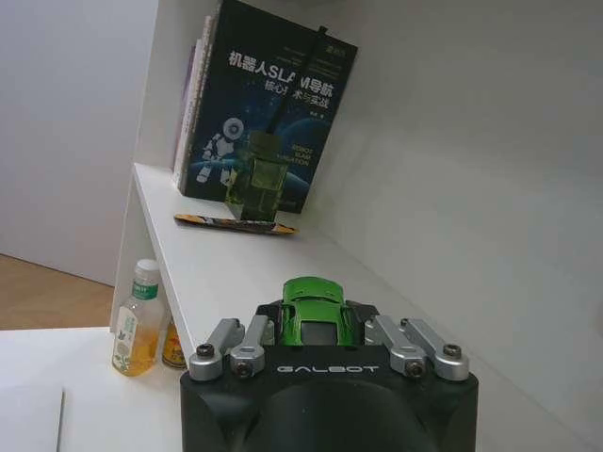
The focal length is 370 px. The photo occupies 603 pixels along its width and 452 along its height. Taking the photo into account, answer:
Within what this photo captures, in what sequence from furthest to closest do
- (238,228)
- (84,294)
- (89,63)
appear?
(84,294), (89,63), (238,228)

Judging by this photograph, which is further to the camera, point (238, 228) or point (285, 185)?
point (285, 185)

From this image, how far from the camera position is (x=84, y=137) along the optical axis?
1899 millimetres

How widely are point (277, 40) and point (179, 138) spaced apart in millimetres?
237

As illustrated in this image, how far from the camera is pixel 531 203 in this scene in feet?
0.96

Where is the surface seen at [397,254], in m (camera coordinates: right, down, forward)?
(0.112, 0.029, 0.413)

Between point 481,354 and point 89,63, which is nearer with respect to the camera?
point 481,354

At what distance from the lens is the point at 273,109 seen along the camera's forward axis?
0.51m

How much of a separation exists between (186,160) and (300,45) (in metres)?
0.22

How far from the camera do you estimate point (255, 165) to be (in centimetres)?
45.0

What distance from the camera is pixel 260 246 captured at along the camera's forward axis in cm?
42.2

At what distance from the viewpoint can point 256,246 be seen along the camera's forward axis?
419 mm

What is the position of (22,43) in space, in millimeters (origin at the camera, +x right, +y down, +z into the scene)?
(-1295, -876, 1727)

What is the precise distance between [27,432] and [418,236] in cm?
55.9

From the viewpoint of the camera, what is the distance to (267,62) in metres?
0.48

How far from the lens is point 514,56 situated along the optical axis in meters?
0.31

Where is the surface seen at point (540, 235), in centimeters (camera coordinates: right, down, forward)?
(19.0, 0.5, 28.5)

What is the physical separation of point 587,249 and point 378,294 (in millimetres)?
182

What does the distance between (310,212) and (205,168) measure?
0.563 feet

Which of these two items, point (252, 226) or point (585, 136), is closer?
point (585, 136)

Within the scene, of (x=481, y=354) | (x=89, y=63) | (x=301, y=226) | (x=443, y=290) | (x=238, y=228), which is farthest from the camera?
(x=89, y=63)

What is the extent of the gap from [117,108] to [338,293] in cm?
201.8

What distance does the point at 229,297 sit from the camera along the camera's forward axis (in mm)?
299
